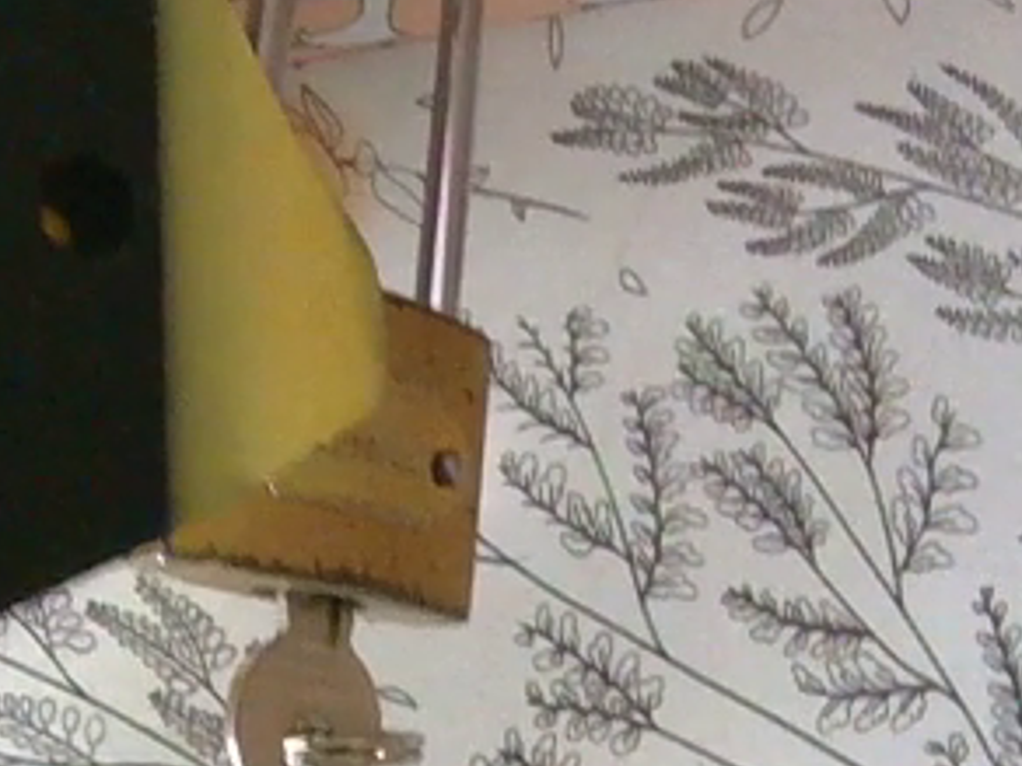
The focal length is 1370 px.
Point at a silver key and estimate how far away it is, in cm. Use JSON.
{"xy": [313, 711], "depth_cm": 11.0}
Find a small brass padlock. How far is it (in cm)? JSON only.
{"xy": [372, 477], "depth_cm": 11.2}
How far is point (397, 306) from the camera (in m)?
0.116
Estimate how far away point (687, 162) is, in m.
0.183
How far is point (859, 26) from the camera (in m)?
0.188
